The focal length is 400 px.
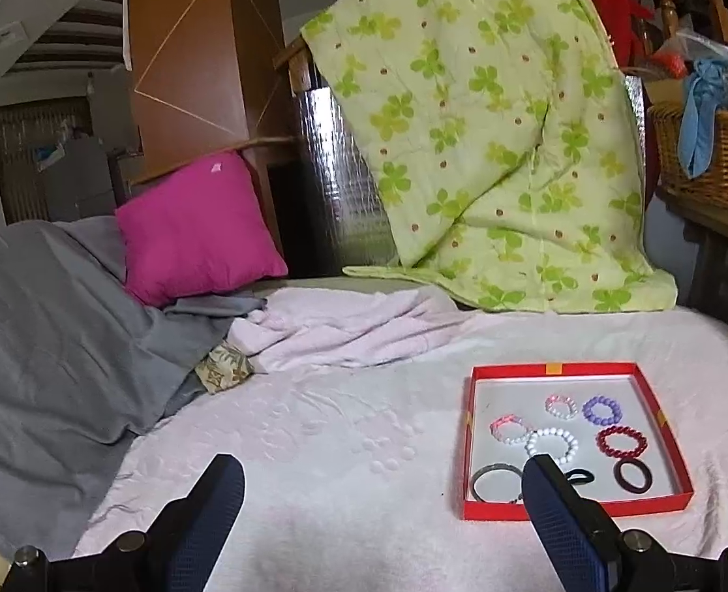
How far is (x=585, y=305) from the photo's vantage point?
781mm

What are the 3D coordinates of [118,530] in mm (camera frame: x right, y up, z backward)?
(-338, -299, -395)

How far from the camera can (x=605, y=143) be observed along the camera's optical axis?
90.3 cm

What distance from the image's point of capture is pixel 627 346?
61.6 cm

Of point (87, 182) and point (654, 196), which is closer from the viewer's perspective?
point (654, 196)

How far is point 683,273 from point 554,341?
78.5cm

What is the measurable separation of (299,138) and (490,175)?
0.578 metres

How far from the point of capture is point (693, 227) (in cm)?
93.7

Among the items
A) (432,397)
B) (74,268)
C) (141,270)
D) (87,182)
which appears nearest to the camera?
(432,397)

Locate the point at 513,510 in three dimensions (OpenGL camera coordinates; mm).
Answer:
(150, -211, -340)

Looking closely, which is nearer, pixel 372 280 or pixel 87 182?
pixel 372 280

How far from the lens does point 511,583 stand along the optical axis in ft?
0.917

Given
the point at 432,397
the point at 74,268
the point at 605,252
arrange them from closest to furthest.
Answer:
the point at 432,397, the point at 74,268, the point at 605,252

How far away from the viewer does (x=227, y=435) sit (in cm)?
57.5

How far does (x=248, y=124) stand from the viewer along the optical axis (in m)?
0.970

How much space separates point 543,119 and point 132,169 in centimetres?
447.0

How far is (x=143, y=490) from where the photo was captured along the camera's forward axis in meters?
0.470

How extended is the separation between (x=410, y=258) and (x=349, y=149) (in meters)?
0.386

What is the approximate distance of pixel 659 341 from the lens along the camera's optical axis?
61.4 centimetres

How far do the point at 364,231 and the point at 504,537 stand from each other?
0.999 meters

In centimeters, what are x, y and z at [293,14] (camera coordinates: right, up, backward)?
(-75.2, 297.1, -339.5)

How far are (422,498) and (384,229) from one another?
35.46 inches

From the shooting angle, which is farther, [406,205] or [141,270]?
[406,205]
